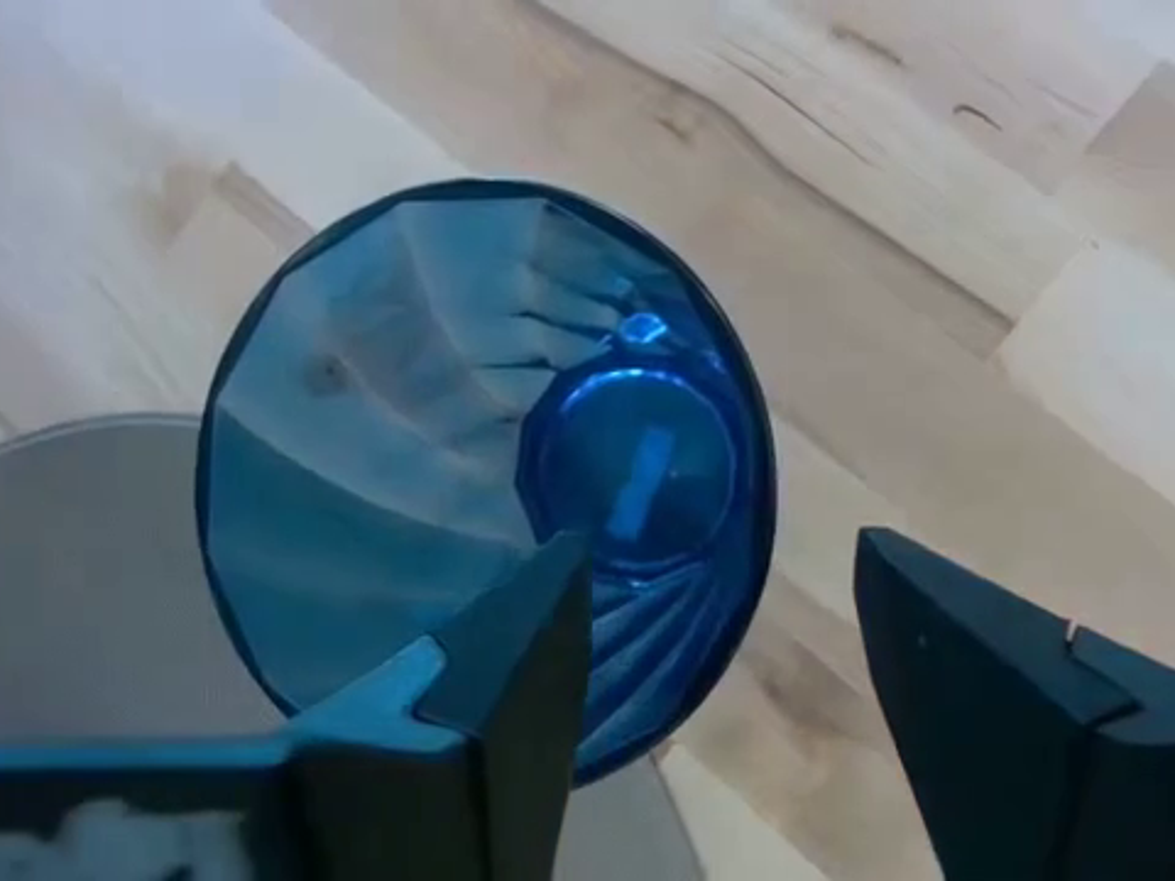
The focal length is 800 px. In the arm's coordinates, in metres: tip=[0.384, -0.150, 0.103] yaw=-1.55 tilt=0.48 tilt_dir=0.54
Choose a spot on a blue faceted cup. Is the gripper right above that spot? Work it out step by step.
Blue faceted cup: at (407, 485)
Spot straight below the gripper: (742, 571)
Error right in the image ~ -0.054 m
Error up in the image ~ 0.011 m
Image right, in the arm's axes = (cos(yaw), sin(yaw)) = (cos(-1.55), sin(-1.55)) = (0.021, -1.000)
Image up, in the arm's axes = (-sin(yaw), cos(yaw)) = (1.000, 0.021)
Move = error right * image right + error up * image up = -0.054 * (0.021, -1.000) + 0.011 * (1.000, 0.021) = (0.010, 0.054) m
Goal = tip + move = (0.384, -0.150) + (0.010, 0.054) = (0.394, -0.096) m
Distance to move = sqrt(0.010**2 + 0.054**2) = 0.055 m
Lined up (within 0.02 m)? 0.055 >= 0.02, so no
